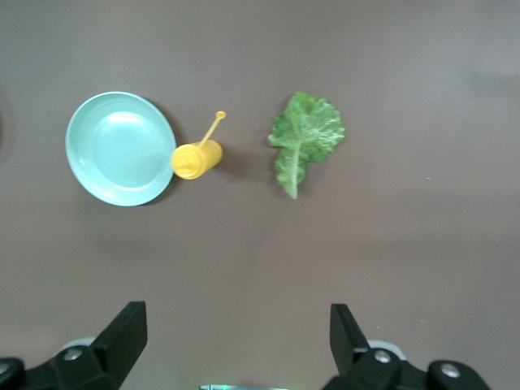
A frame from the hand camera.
Are my fingertips within 400 millimetres of the yellow squeeze bottle? yes
Is the separation between the green lettuce leaf and the tool tip below 910 millimetres? yes
